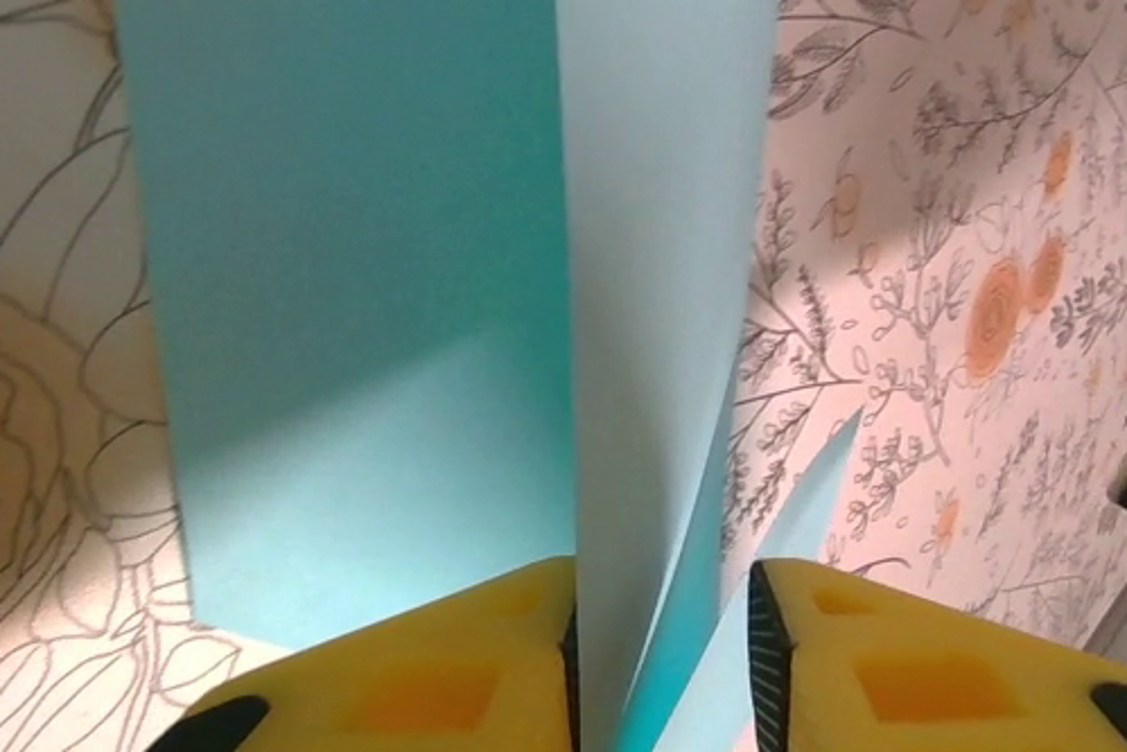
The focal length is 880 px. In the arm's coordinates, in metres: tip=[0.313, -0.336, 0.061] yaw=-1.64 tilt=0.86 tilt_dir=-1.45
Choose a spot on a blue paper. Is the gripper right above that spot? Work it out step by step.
Blue paper: at (339, 184)
Spot straight below the gripper: (465, 477)
Gap right in the image ~ -0.012 m
Gap up in the image ~ 0.041 m
Image right, in the arm's axes = (cos(yaw), sin(yaw)) = (cos(-1.64), sin(-1.64)) = (-0.069, -0.998)
Image up, in the arm's axes = (-sin(yaw), cos(yaw)) = (0.998, -0.069)
Move = gap right * image right + gap up * image up = -0.012 * (-0.069, -0.998) + 0.041 * (0.998, -0.069) = (0.042, 0.009) m
Goal = tip + move = (0.313, -0.336) + (0.042, 0.009) = (0.355, -0.327) m
Distance to move = sqrt(0.042**2 + 0.009**2) = 0.043 m
Lined up (within 0.02 m)? 0.043 >= 0.02, so no
